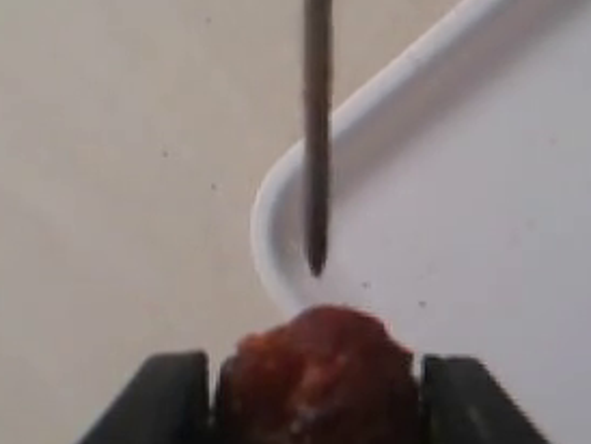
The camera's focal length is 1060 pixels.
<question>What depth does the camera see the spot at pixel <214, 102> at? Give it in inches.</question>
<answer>12.0in</answer>
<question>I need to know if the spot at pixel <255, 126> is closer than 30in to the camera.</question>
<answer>yes</answer>
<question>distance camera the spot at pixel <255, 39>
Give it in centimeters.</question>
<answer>29.4cm</answer>
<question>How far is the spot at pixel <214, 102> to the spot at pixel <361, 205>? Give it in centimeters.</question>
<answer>5.3cm</answer>
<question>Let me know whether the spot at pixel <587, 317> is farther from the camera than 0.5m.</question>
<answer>no</answer>
